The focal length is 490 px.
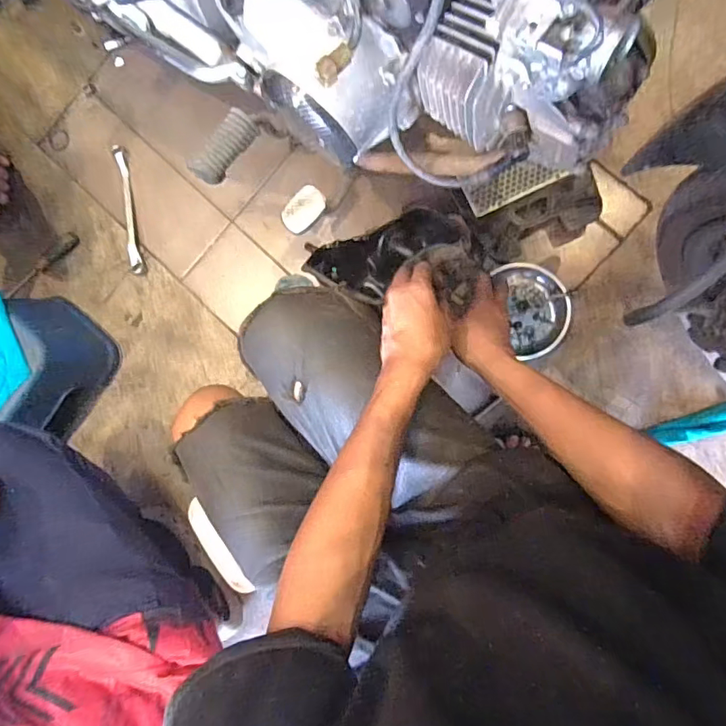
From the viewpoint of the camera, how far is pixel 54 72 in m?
0.957

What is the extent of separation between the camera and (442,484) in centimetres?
48.3

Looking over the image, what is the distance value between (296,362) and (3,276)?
0.797 m

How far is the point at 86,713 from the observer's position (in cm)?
55.7

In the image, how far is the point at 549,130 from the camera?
0.453 m

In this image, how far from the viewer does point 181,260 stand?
2.976 feet

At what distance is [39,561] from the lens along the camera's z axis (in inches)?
23.78

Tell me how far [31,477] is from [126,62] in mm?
787

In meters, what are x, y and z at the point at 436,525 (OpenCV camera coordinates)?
(0.072, 0.159, 0.479)

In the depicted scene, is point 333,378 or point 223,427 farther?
point 223,427

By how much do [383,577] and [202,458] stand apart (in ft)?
0.855

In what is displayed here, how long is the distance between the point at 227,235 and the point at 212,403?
0.413 meters

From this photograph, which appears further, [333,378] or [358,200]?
[358,200]

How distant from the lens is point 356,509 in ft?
1.314

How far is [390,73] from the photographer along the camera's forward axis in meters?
0.485

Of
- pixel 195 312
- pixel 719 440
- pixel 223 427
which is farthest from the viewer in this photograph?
pixel 195 312

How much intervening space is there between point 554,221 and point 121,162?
31.32 inches

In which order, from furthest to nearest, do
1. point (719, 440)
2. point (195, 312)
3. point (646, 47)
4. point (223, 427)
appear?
point (195, 312), point (719, 440), point (223, 427), point (646, 47)

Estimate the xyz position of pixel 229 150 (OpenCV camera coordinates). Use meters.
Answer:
(-0.155, -0.247, 0.568)

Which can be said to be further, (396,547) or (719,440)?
(719,440)

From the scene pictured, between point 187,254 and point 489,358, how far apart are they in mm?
624

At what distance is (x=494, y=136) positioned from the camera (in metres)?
0.516

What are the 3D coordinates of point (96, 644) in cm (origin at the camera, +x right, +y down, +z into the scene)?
(-32.5, 34.3, 59.8)
